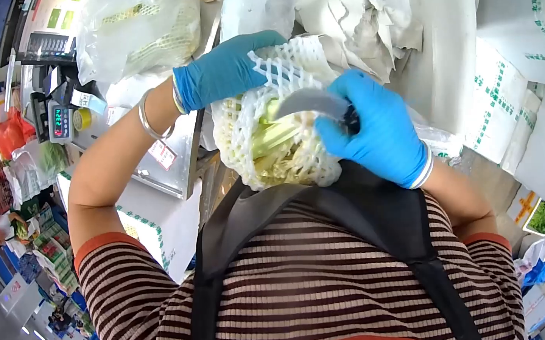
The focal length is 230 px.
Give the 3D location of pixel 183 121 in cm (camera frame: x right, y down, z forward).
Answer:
(-28.2, -14.9, 68.7)

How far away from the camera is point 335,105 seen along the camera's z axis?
0.189m

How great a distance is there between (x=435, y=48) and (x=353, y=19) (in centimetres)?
17.9

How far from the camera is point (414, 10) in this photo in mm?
405

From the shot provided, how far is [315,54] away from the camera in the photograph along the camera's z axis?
267 millimetres

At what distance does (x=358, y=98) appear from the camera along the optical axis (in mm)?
186

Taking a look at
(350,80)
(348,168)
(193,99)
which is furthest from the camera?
(348,168)

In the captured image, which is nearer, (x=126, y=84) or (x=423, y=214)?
(x=423, y=214)

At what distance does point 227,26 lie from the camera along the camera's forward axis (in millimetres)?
297

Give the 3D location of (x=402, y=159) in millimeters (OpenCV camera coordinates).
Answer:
(123, -10, 197)

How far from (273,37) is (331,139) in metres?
0.144

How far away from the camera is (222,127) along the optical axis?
0.263 meters

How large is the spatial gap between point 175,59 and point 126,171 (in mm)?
418

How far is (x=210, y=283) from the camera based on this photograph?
176mm

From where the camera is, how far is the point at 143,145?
9.28 inches

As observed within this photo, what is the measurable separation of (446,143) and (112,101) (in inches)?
39.09

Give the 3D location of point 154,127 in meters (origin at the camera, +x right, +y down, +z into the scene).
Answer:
(-0.128, -0.045, 0.226)

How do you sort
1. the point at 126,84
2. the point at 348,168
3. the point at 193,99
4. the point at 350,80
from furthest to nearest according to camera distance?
the point at 126,84 → the point at 348,168 → the point at 193,99 → the point at 350,80

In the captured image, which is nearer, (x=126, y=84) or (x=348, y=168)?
(x=348, y=168)

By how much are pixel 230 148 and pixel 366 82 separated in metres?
0.164

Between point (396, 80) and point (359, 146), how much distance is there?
0.500 meters

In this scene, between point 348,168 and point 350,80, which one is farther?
point 348,168

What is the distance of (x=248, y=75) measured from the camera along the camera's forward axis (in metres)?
0.220
